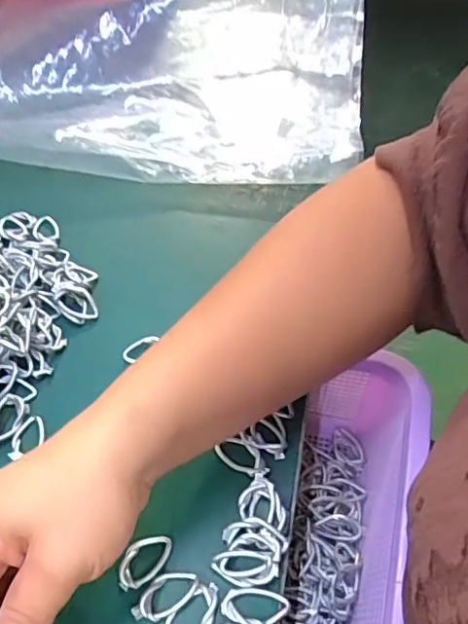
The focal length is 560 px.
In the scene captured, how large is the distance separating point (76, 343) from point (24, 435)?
7.3cm

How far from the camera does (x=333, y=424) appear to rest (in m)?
0.424

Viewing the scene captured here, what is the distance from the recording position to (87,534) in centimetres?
19.8

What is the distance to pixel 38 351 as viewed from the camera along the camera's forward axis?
1.139 ft

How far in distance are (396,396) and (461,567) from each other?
19.0 cm

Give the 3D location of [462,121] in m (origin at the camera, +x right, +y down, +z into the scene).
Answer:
(0.093, -0.077, 0.258)

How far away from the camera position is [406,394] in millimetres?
374

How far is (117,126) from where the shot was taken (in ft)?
1.574

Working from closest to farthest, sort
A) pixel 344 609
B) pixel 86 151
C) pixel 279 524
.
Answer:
pixel 279 524 < pixel 344 609 < pixel 86 151

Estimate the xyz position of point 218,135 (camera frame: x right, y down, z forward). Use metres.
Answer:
(-0.016, -0.141, 0.480)

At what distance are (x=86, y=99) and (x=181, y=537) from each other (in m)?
0.411

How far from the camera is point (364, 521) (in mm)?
371

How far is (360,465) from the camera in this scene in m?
0.402

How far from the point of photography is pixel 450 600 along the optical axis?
196 mm

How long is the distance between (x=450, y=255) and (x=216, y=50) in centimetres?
37.1

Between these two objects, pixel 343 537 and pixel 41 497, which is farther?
pixel 343 537

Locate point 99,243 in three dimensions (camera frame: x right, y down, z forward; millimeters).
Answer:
(-102, -50, 420)

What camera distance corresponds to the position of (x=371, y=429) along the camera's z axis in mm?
401

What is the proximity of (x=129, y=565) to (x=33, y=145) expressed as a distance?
13.43 inches

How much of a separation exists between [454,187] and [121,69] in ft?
1.231

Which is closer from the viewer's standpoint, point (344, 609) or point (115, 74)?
point (344, 609)

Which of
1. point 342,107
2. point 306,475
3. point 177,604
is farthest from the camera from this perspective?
point 342,107
